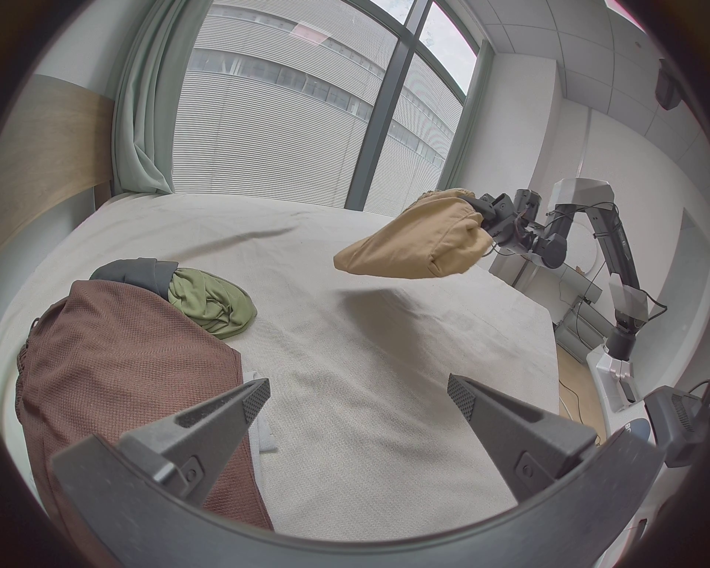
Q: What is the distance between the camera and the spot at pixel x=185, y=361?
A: 14 cm
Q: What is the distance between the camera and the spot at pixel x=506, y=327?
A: 46 cm
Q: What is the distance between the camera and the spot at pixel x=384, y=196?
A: 159 cm
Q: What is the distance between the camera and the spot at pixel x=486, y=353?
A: 34 cm
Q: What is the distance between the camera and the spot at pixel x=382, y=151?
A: 133 cm
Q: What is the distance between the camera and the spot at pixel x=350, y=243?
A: 66 cm
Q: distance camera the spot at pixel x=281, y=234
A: 55 cm
